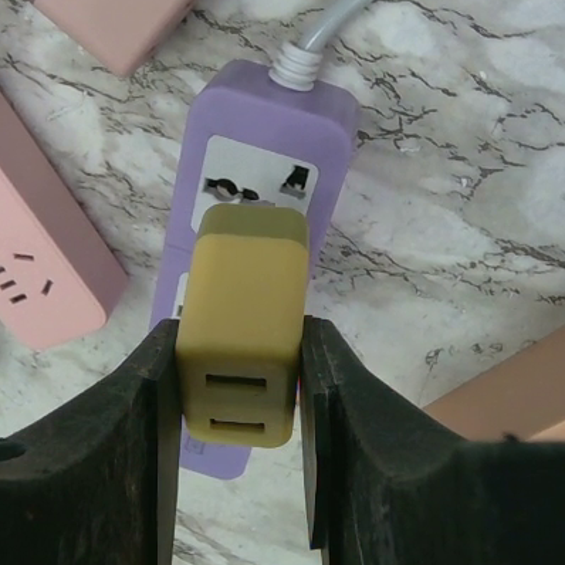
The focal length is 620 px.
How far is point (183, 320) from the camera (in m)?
0.127
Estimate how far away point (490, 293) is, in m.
0.223
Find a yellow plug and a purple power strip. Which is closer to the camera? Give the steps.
Yellow plug: at (246, 284), depth ≈ 13.2 cm
Purple power strip: at (267, 117), depth ≈ 17.3 cm
Compare the depths: 13.2 < 17.3
Closer to the camera: yellow plug
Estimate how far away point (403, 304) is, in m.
0.231
